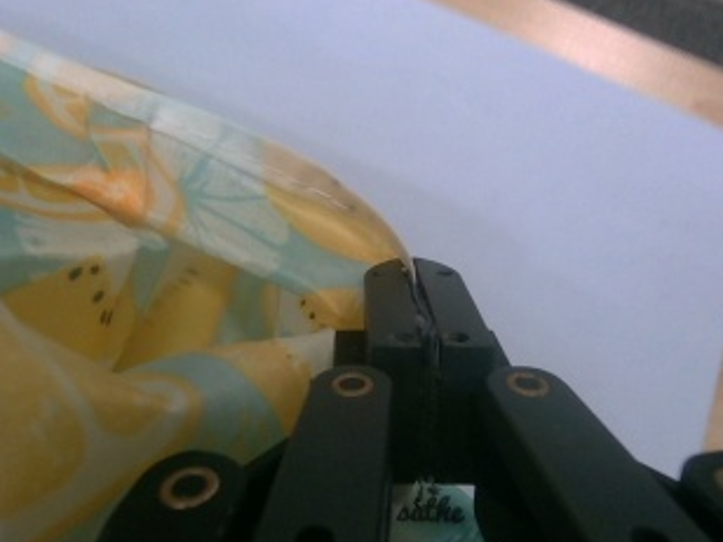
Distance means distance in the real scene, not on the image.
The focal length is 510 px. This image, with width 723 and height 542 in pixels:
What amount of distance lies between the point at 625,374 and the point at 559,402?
127mm

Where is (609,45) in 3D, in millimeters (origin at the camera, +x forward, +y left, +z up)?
(259, -127, 115)

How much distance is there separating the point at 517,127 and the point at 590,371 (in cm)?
10.2

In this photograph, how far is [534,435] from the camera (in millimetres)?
61

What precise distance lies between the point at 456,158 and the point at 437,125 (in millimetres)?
17

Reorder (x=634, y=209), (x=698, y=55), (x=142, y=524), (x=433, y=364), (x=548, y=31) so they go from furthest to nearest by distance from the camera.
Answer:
1. (x=698, y=55)
2. (x=548, y=31)
3. (x=634, y=209)
4. (x=433, y=364)
5. (x=142, y=524)

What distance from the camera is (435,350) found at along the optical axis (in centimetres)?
8.3

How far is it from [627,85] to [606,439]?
0.701 ft

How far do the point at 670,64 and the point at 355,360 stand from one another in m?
0.26

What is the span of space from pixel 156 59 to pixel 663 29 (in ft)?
4.32

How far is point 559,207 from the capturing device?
198 millimetres

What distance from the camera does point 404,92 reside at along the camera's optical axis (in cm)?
21.4

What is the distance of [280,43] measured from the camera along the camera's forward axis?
0.719ft

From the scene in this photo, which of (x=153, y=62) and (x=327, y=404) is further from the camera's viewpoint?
(x=153, y=62)

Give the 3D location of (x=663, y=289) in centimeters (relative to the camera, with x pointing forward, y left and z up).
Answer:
(18.9, -11.3, -0.7)

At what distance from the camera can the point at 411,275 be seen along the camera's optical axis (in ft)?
0.38

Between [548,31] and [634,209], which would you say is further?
[548,31]

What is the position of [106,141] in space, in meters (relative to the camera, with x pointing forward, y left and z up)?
(0.163, 0.081, 0.041)

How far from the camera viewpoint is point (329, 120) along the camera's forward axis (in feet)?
0.67

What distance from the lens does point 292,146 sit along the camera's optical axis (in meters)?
0.20

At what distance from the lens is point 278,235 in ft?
0.47

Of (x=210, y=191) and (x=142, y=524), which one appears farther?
(x=210, y=191)

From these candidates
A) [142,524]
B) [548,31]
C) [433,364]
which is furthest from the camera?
[548,31]
